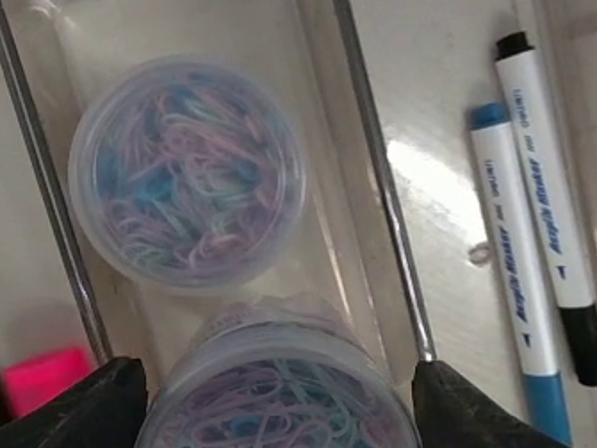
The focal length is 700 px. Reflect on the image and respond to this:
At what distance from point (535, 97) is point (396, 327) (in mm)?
86

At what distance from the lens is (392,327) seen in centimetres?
22.8

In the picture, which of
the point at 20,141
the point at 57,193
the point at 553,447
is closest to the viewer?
the point at 553,447

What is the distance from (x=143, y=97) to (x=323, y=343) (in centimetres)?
8.3

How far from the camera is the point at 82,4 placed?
0.729 ft

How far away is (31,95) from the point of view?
0.544ft

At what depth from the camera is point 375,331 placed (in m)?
0.236

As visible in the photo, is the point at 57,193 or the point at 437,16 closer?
the point at 57,193

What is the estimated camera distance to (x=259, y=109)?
182 mm

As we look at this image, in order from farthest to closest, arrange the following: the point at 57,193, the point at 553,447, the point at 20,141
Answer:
the point at 20,141 → the point at 57,193 → the point at 553,447

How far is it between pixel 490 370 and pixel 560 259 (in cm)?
4.5

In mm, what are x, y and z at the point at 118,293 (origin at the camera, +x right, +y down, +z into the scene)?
(-55, 21, 212)

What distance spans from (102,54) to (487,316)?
5.99 inches

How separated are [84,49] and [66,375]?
101mm

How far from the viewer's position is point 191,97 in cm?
18.2

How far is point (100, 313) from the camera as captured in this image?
0.567ft

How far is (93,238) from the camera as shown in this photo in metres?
0.175

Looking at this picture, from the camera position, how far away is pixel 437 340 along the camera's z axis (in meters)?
0.237

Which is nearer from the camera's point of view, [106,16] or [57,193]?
[57,193]

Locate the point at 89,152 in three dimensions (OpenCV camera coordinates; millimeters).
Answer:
(-52, -17, 176)

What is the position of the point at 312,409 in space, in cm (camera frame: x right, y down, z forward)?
(0.3, 3.5, 13.0)

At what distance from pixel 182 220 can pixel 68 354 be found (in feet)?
0.220

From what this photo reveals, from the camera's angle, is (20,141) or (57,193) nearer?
(57,193)
